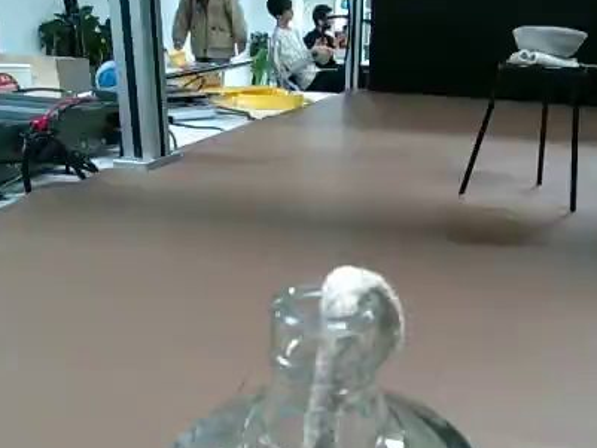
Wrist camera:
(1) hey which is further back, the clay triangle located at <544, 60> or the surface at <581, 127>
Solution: The surface at <581, 127>
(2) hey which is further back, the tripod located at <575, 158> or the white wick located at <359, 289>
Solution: The tripod
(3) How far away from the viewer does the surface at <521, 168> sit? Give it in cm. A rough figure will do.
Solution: 71 cm
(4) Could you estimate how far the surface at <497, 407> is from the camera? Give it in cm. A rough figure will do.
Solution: 23 cm
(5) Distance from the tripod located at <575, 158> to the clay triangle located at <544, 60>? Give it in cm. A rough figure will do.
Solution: 9 cm
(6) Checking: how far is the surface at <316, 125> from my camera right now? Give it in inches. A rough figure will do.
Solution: 40 in
